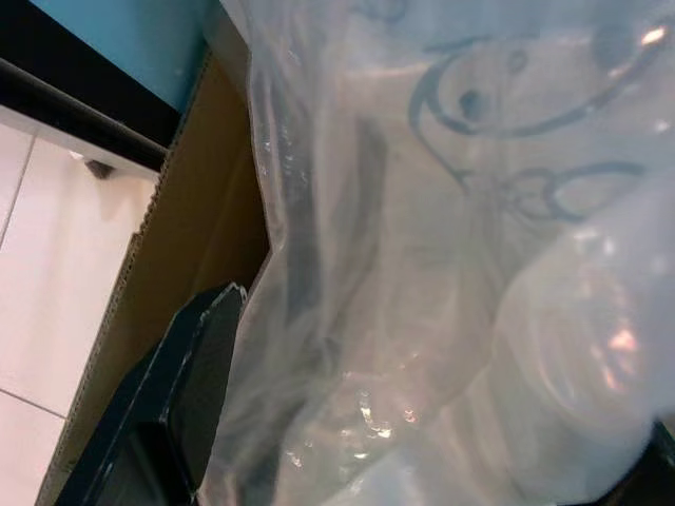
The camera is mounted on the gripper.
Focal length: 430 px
Q1. Distance of the point at (172,417) from the lens in centimeters?
A1. 6.9 centimetres

Q2. Tell me the depth offset from the point at (159,405) to the point at (92,180). In centimeters, please.
A2. 74.5 centimetres

Q3. distance from camera to the point at (629,483) in centimeters?
A3. 7.5 centimetres

Q4. Could you check if the point at (141,410) is closer to the camera than 9 centimetres?
A4. yes

Q5. How far away does the point at (625,479) sit from the point where this was shot in centimeters?
A5. 7.6 centimetres

